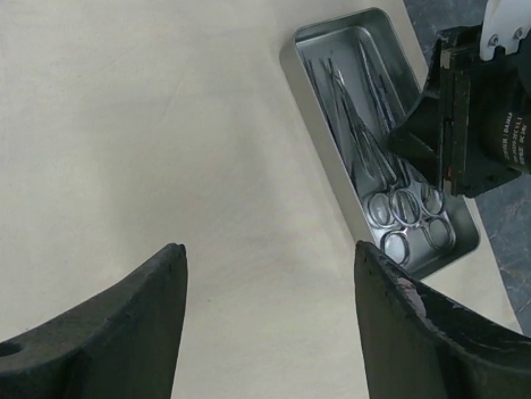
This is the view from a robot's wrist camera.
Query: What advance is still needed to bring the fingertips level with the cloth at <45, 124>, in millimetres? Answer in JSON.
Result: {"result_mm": 149}
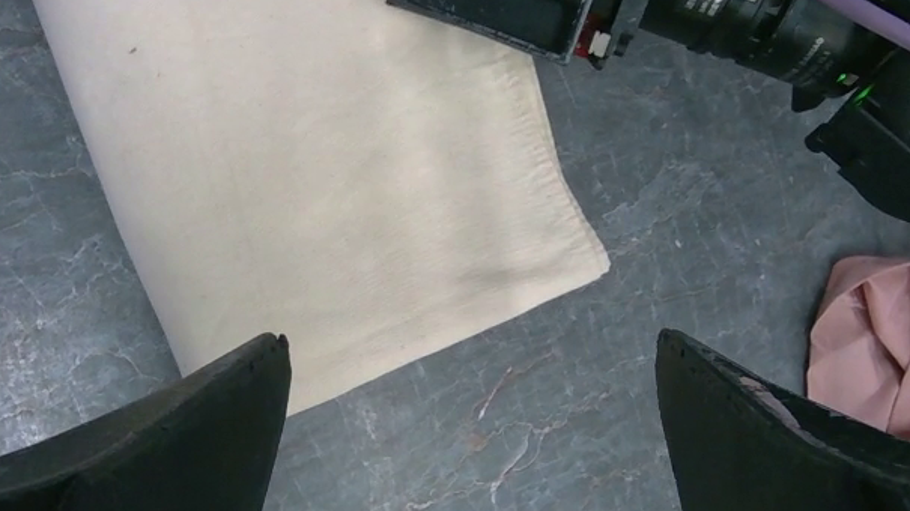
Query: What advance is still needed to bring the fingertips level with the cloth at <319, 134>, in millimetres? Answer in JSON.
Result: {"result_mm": 135}
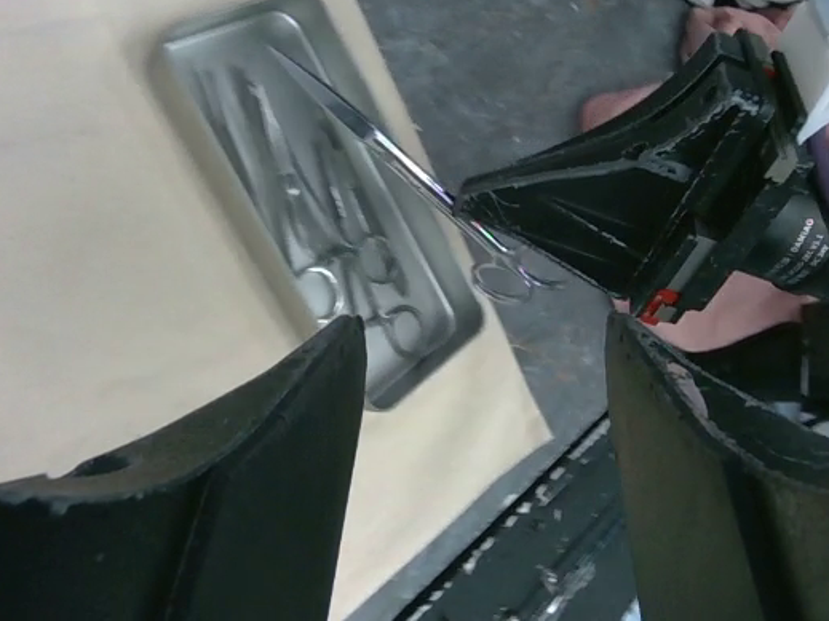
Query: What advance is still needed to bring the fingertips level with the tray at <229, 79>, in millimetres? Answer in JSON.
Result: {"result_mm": 192}
